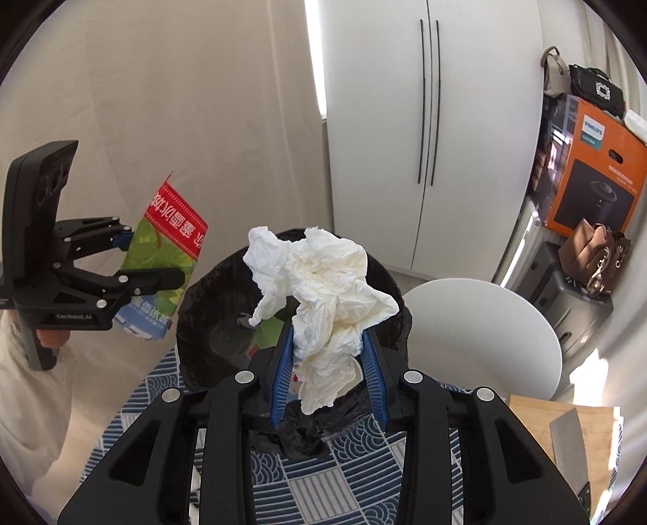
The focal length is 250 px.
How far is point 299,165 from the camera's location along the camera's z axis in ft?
3.282

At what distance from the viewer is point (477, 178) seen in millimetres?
908

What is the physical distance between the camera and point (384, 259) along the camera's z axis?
4.898 feet

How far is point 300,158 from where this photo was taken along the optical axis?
39.07 inches

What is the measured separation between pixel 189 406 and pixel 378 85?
3.859 ft

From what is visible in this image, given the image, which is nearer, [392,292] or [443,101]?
[392,292]

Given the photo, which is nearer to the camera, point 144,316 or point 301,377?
point 301,377

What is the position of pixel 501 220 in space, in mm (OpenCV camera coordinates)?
(861, -230, 961)

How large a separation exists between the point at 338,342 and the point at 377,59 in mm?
1138

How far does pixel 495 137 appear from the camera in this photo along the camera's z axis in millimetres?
744

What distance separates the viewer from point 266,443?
0.477 feet

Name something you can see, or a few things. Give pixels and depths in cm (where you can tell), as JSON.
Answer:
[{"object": "carton", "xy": [162, 259], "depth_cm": 15.7}, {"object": "white cabinet", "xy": [429, 121], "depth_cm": 85.6}, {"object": "bin", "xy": [210, 319], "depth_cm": 28.7}, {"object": "crumpled white tissue", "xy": [328, 291], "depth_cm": 12.2}, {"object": "wooden cutting board", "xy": [601, 441]}, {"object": "orange box", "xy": [599, 170]}]

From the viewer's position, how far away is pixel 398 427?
6.4 cm

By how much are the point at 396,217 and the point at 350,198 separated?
0.270 m

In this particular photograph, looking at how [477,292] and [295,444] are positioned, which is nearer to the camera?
[295,444]

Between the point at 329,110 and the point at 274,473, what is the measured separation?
1304 mm

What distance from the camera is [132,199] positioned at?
0.425m

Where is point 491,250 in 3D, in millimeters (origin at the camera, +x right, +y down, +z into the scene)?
(880, -95, 1085)
